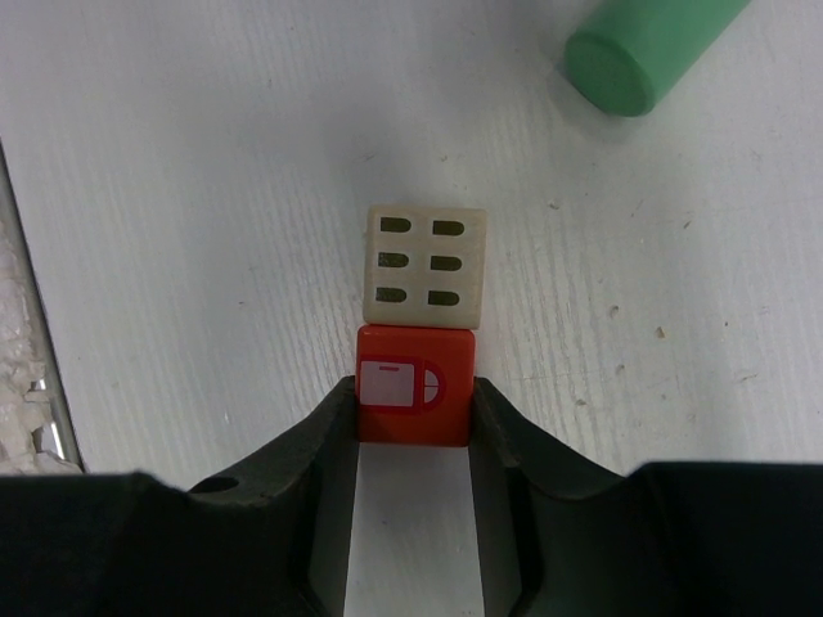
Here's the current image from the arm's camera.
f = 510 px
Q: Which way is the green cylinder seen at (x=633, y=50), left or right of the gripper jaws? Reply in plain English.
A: Relative to my fingers, the green cylinder seen at (x=633, y=50) is on my right.
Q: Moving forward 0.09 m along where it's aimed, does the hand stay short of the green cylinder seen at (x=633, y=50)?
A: nope
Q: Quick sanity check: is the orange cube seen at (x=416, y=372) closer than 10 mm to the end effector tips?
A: nope
